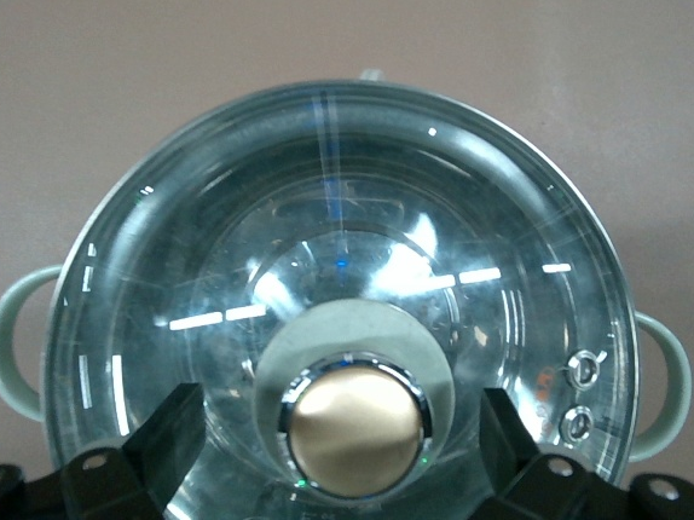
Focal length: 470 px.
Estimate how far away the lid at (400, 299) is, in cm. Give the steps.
True size ≈ 21.8 cm
Endpoints: (56, 302), (629, 298)
Size in pixels = √((629 - 56)² + (302 - 298)²) = 573 px
Distance from the camera = focal length · true size / size in pixels = 470 · 21.8 / 573 = 17.9 cm
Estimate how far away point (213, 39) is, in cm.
32.0
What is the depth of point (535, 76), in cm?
33.3
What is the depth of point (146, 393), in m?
0.193
